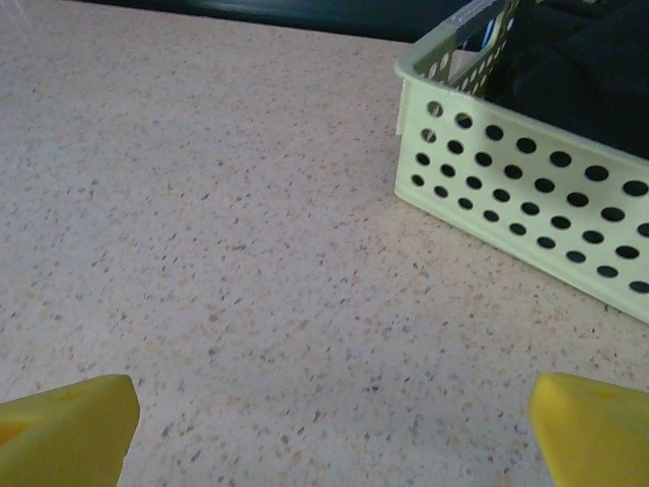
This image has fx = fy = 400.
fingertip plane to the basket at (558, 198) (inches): 4
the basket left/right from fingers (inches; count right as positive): 4
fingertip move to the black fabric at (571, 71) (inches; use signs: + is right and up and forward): [5, 3, 6]
